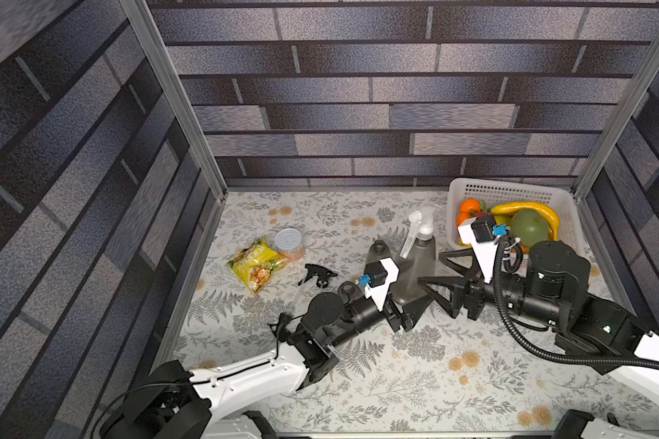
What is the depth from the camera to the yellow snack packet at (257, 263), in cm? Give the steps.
Edges: (241, 277), (273, 249)
Physical span: about 11.1 cm
Span in the image = sqrt((273 - 241)^2 + (277 - 249)^2) = 43 px
Focal length: about 380 px
Depth = focal length * physical span / span in the image = 380 * 11.1 / 43 = 98.1 cm
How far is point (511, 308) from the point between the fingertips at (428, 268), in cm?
14.5
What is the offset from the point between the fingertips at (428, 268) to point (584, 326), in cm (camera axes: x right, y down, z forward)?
17.8, 5.5, -14.7
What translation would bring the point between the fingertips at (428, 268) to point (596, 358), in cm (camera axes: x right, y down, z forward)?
18.6, 9.0, -16.2
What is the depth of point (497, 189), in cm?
111.4
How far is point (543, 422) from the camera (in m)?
0.799
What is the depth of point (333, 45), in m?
0.921
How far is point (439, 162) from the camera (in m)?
1.208
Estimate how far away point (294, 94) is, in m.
1.018
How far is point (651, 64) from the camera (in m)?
0.920
